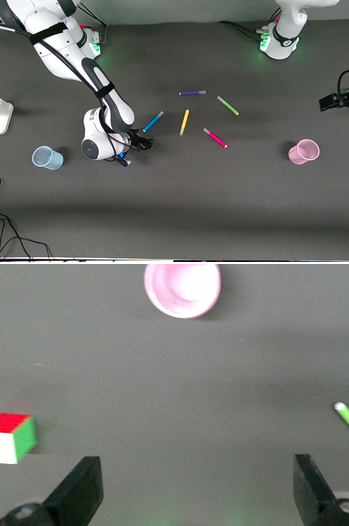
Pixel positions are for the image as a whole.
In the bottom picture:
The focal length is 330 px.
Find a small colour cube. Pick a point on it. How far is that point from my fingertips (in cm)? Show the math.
Where the fingertips would meet: pixel (198, 476), depth ≈ 16.4 cm
Small colour cube: pixel (3, 437), depth ≈ 53.3 cm
Forward = object depth - fingertip depth = 53.3 - 16.4 = 36.9 cm
Right of the fingertips ≈ -34.3 cm
Down from the fingertips ≈ 7.7 cm
Distance = √(forward² + right² + down²) = √(36.9² + (-34.3)² + 7.7²) = 51.0 cm
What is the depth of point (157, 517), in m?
0.645
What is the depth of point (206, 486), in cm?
61.6
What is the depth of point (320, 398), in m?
0.552
